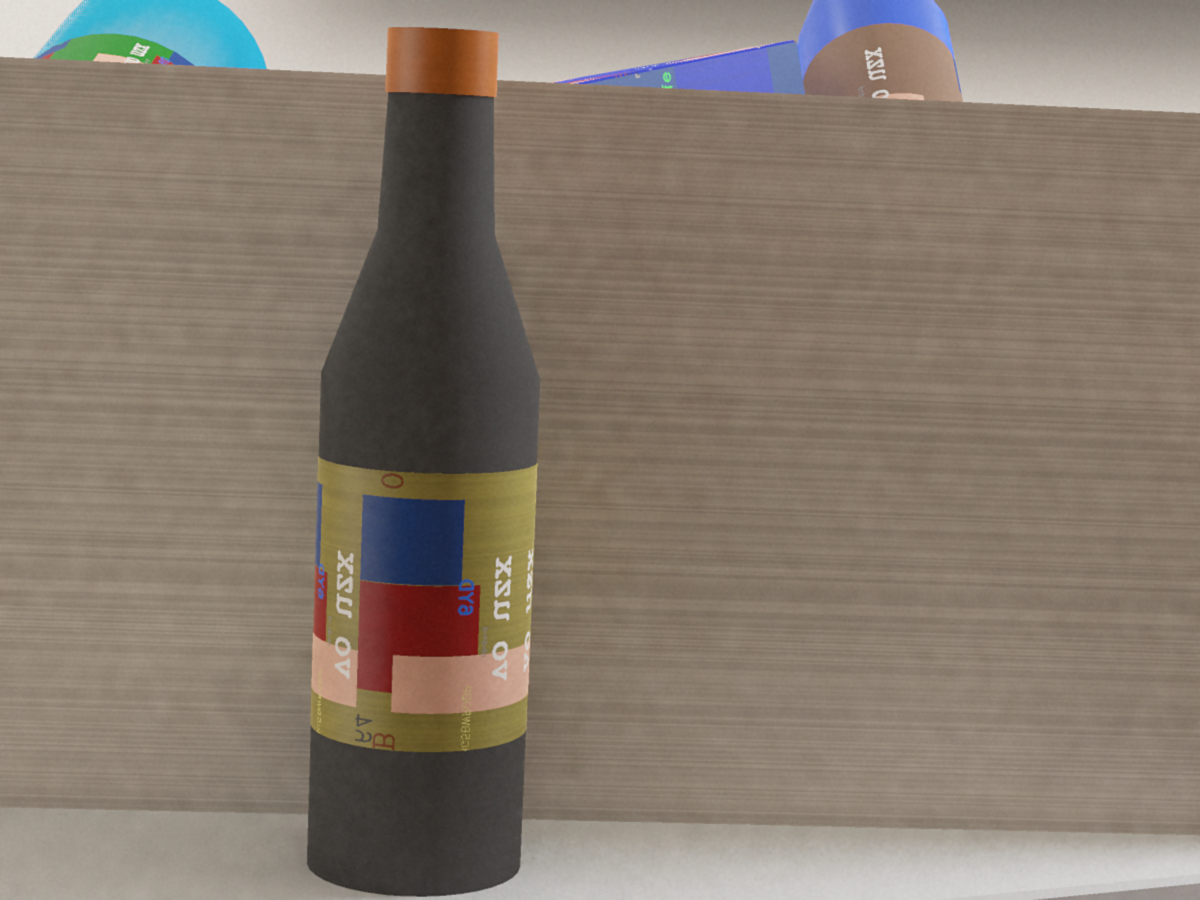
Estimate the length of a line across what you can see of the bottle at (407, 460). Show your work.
Real span ≈ 5.9 cm
Edges: (318, 458), (536, 465)
Apparent span = √((536 − 318)² + (465 − 458)²) = 218 px
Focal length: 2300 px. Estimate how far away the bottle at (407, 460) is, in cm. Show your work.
Distance = focal length × real span ÷ apparent span = 2300 × 5.9 ÷ 218 = 62.2 cm
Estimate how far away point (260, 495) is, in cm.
67.7
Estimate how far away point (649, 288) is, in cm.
67.7
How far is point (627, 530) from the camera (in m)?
0.686
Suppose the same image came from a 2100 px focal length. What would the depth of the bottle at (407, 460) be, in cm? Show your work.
Distance = focal length × real span ÷ apparent span = 2100 × 5.9 ÷ 218 = 56.8 cm
